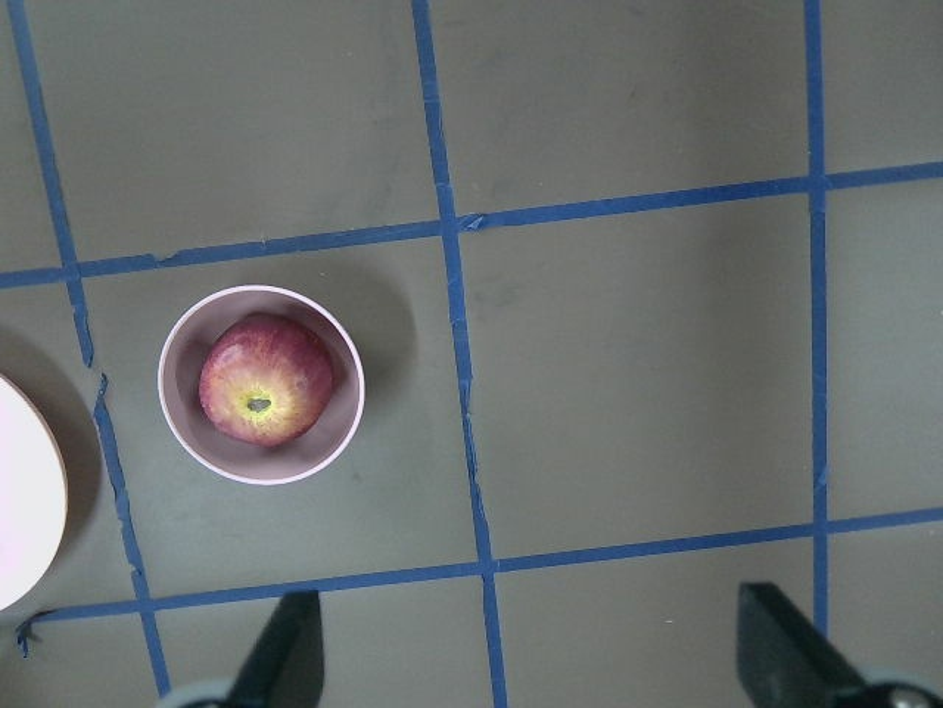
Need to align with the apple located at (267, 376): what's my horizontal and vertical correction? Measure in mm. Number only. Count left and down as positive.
[129, -24]
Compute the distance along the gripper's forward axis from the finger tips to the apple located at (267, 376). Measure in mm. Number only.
220
